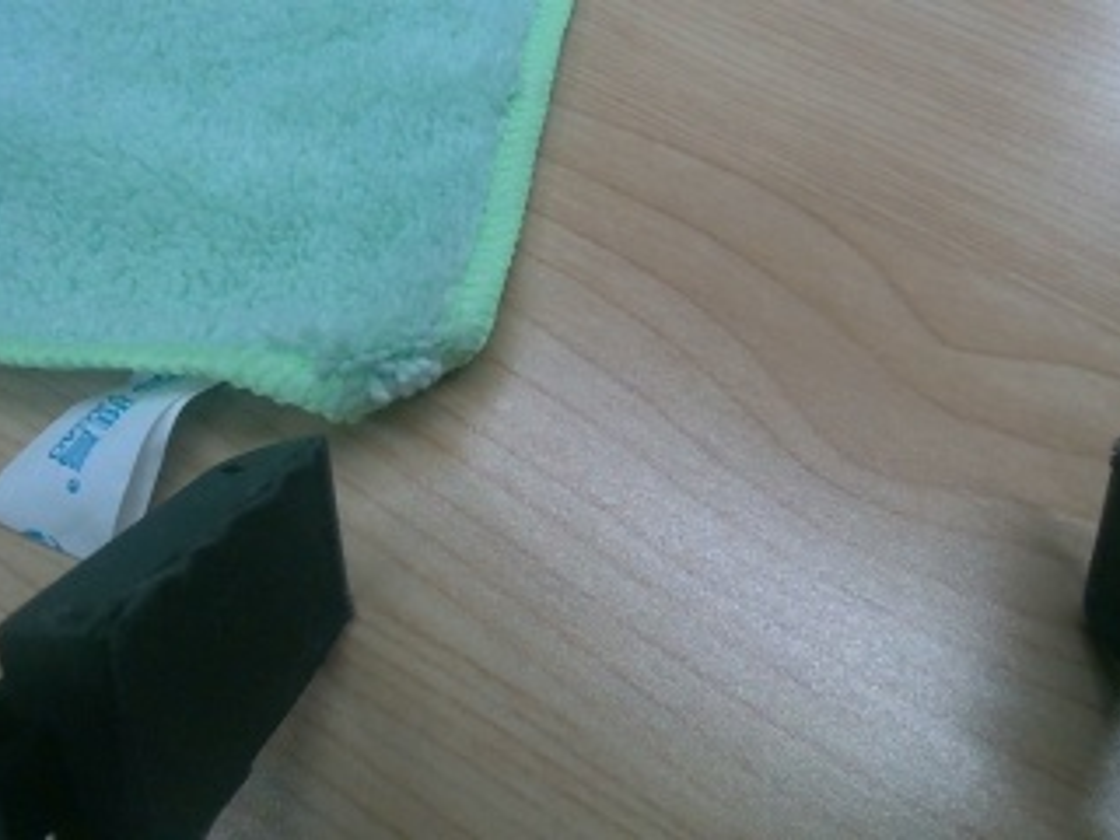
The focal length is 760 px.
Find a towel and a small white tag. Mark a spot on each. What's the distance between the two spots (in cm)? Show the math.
Towel: at (218, 180), depth ≈ 12.8 cm
Small white tag: at (68, 495), depth ≈ 10.2 cm
Difference in the image plane ≈ 5.1 cm
Depth difference = 12.8 − 10.2 = 2.6 cm
Distance = √(difference in the image plane² + depth difference²) = √(5.1² + 2.6²) = 5.7 cm
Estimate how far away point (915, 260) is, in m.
0.122
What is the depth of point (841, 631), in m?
0.098
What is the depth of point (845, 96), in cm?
13.8
